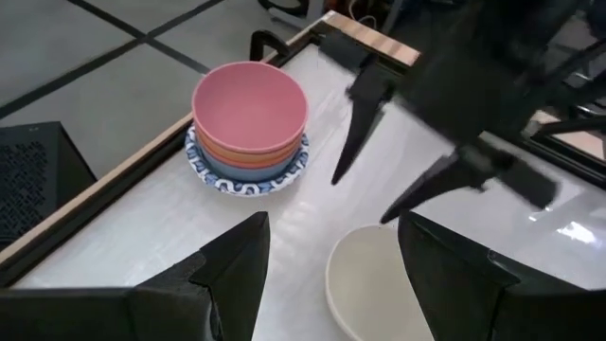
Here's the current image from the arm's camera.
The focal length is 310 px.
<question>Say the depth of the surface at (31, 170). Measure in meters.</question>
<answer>0.672 m</answer>
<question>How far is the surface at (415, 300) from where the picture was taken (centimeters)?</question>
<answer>42.2 cm</answer>
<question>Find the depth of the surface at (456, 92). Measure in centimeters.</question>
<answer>18.7 cm</answer>
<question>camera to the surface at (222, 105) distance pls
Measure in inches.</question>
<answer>17.5 in</answer>
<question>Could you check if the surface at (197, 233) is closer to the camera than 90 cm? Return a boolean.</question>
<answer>True</answer>
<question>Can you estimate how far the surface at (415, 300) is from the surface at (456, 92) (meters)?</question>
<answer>0.332 m</answer>
